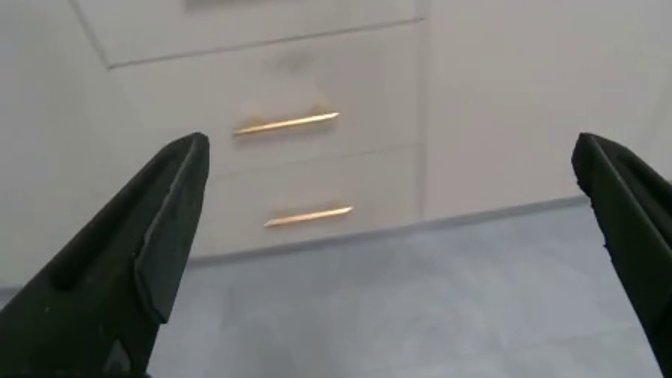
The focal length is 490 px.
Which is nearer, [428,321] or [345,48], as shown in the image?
[345,48]

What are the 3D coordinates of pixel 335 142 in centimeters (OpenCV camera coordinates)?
(0.0, -7.3, 76.4)

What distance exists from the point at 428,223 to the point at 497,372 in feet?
1.06

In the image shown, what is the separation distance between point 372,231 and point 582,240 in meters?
0.43

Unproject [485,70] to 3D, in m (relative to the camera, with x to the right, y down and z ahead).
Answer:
(0.217, -0.172, 0.693)

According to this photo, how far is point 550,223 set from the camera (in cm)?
101.5

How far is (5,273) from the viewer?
3.080 feet

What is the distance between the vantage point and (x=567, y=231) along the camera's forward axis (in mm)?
1000

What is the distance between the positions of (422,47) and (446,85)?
0.08 metres

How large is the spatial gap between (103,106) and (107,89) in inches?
1.15

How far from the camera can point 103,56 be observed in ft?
1.96

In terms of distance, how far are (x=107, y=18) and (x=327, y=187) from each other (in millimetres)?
423

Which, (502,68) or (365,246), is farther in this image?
(365,246)

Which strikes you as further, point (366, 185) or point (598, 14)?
point (366, 185)

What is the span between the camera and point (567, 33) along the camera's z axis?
2.172ft

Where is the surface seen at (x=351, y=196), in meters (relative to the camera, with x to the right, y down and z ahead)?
(0.029, 0.013, 0.875)

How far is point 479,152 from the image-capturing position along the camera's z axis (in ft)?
2.74

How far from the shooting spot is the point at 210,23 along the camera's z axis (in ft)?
1.91

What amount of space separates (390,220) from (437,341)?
232 millimetres

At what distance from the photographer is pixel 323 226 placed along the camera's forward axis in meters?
0.93

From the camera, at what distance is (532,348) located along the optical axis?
2.828ft
